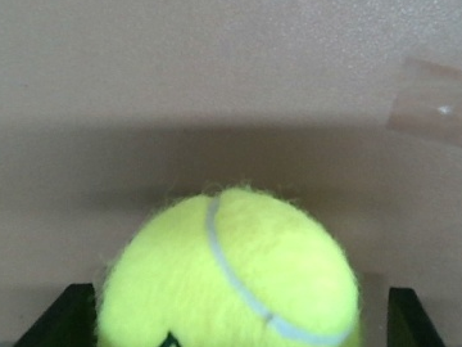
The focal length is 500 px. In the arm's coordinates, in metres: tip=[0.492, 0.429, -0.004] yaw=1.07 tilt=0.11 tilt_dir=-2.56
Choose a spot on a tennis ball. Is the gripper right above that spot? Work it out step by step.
Tennis ball: pixel (231, 311)
Going straight down, the gripper lands at: (246, 299)
Offset right in the picture: about 0.007 m (measured parallel to the ground, though from here the point appears left of the landing spot)
Offset up in the picture: about 0.023 m (measured parallel to the ground, though from here the point appears below the landing spot)
Picture right, in the arm's axes = (cos(yaw), sin(yaw)) = (cos(1.07), sin(1.07)) = (0.480, 0.877)
Picture up, in the arm's axes = (-sin(yaw), cos(yaw)) = (-0.877, 0.480)
Move = offset right * picture right + offset up * picture up = 0.007 * (0.480, 0.877) + 0.023 * (-0.877, 0.480) = (-0.017, 0.017) m
Target = tip + move = (0.492, 0.429) + (-0.017, 0.017) = (0.475, 0.446) m
Length of the move = sqrt((-0.017)^2 + 0.017^2) = 0.024 m
Lined up (within 0.02 m)? 0.024 >= 0.02, so no
